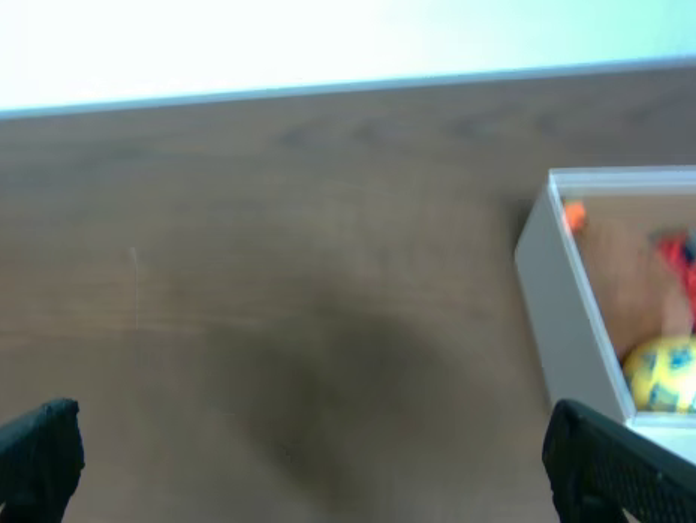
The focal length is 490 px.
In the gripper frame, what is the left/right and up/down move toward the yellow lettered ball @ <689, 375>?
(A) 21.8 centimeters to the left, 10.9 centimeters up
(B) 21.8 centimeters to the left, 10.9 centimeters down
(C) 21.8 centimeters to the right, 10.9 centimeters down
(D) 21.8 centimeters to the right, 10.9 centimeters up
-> (C)
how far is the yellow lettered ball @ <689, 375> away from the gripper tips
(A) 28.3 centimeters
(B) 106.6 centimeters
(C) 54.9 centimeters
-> (A)
